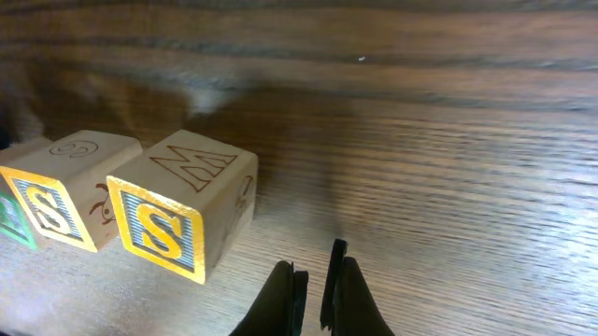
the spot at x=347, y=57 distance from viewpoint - 2.8 inches
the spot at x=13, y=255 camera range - 8.6 inches
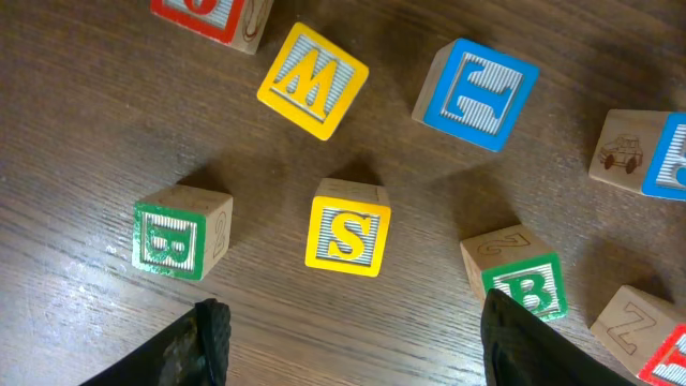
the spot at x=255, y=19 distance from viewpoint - 5.2 inches
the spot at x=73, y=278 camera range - 7.2 inches
